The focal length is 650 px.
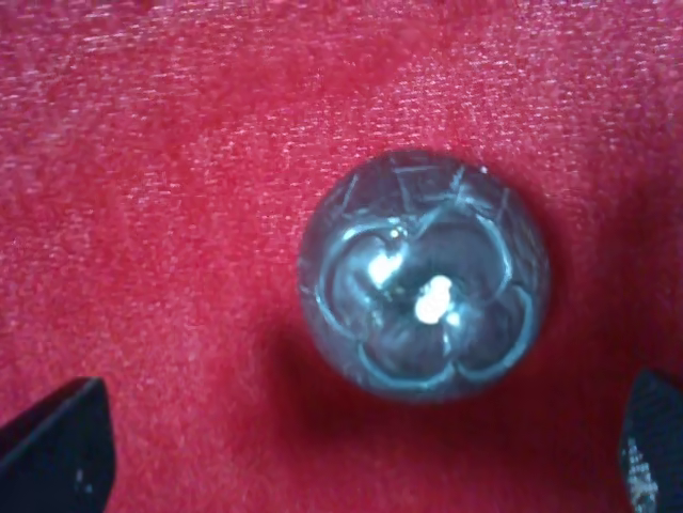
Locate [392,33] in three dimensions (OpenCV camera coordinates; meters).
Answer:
(0.014, -0.058, 0.173)

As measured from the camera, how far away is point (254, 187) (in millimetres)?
182

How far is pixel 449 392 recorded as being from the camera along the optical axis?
0.145 meters

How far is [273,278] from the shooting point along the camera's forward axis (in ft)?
0.619

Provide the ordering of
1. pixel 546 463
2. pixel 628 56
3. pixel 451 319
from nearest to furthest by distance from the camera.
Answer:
1. pixel 451 319
2. pixel 628 56
3. pixel 546 463

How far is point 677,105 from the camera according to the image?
0.180 metres

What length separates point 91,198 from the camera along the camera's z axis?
0.182 meters

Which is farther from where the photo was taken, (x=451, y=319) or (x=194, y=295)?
(x=194, y=295)

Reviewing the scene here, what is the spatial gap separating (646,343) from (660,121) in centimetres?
6.5

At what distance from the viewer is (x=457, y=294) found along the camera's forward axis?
0.447 ft

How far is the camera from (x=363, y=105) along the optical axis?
17.8cm

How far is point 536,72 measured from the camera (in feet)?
0.579

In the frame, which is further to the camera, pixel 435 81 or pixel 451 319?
pixel 435 81

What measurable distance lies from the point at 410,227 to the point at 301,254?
30 millimetres

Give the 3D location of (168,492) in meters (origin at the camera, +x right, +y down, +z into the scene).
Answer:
(-0.054, 0.074, 0.204)

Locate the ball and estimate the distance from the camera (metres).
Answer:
[423,275], 0.135 metres

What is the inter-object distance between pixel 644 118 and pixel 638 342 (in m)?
0.066

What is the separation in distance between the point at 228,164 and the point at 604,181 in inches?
4.15
